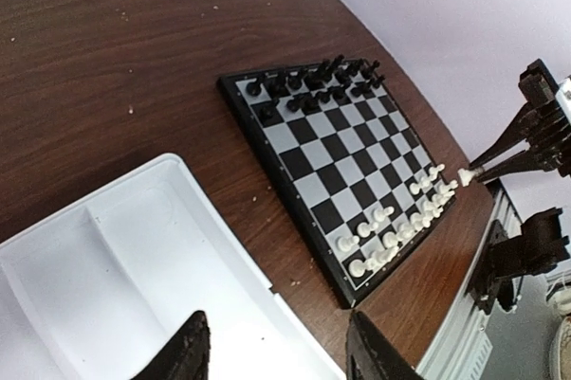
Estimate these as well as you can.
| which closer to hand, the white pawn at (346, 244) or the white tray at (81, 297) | white tray |
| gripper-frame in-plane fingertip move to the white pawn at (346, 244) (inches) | 2.6 right; 4.4 down |
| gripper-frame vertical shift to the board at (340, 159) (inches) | 2.4 down |
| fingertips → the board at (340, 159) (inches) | 11.3 |
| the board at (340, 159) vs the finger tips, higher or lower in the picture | higher |
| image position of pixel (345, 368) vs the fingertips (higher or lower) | lower |
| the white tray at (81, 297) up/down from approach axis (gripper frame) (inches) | 3.5 down |
